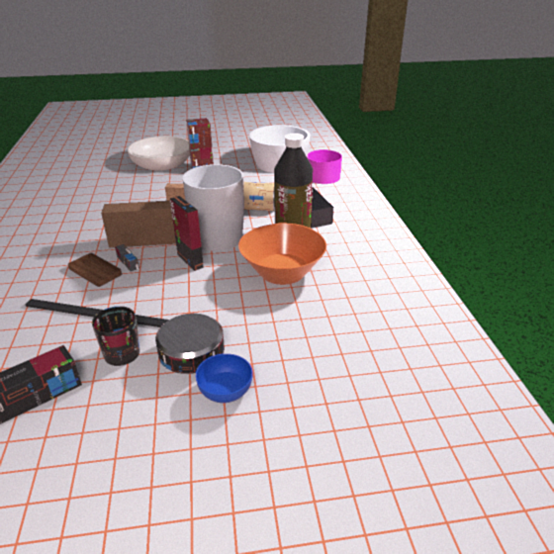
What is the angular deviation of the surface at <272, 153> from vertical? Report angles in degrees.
9
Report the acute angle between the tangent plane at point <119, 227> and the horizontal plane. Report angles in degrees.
90
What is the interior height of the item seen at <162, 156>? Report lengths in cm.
3.5
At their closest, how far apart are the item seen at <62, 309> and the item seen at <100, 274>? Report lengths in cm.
5.4
